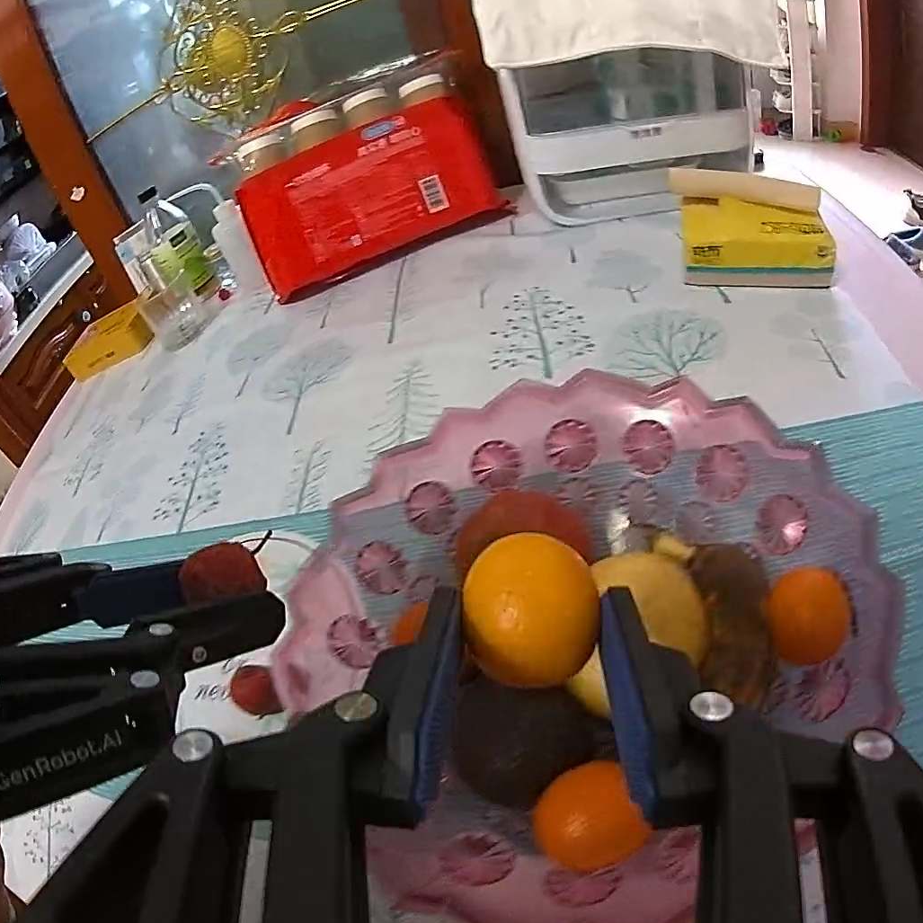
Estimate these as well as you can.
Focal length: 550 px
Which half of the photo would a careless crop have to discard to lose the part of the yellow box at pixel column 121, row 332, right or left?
left
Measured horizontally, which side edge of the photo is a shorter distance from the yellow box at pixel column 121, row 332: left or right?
left
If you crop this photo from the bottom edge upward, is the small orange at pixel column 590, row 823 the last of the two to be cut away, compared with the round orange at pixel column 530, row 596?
no
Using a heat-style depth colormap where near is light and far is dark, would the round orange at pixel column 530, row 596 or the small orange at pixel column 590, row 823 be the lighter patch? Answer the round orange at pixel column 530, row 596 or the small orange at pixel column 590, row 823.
the round orange
